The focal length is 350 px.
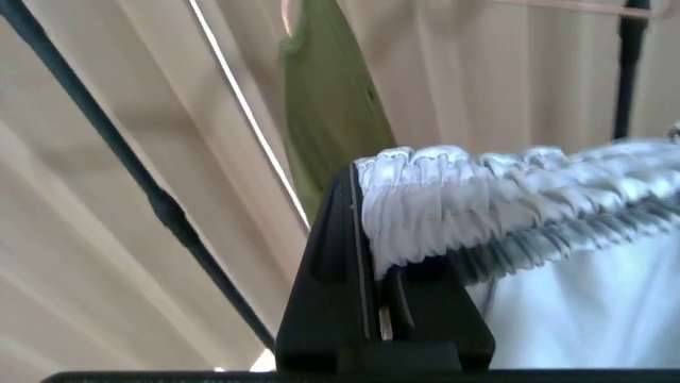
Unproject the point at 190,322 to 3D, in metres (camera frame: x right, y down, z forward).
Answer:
(-0.359, 0.329, 0.845)

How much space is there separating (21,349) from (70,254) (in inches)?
12.09

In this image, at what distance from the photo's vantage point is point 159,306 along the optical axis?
793 millimetres

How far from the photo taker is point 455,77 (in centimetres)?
68.3

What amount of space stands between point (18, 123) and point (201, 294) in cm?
47.5

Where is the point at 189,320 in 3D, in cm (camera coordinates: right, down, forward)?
(-36.0, 32.2, 84.0)

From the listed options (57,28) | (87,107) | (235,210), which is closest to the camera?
(87,107)

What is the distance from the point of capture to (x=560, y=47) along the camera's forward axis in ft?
2.299

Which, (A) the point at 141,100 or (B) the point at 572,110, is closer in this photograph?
(A) the point at 141,100

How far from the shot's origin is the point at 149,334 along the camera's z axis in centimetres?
83.0

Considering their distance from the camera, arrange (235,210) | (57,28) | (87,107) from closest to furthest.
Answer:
(87,107), (57,28), (235,210)

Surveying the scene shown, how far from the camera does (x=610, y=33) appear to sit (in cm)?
71.0

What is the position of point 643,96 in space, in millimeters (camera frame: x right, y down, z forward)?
(719, -217, 800)

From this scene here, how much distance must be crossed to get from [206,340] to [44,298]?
36.5 centimetres

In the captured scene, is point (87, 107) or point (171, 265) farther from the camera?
point (171, 265)

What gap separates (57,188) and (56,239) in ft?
0.366

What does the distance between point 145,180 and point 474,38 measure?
2.014 ft

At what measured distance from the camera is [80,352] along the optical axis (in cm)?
80.8

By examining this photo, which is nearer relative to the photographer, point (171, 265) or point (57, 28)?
point (57, 28)

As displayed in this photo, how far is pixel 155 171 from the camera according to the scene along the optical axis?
64.9 centimetres

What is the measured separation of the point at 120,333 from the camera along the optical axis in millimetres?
819

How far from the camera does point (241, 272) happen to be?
32.00 inches

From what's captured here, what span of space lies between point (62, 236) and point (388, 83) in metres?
0.688
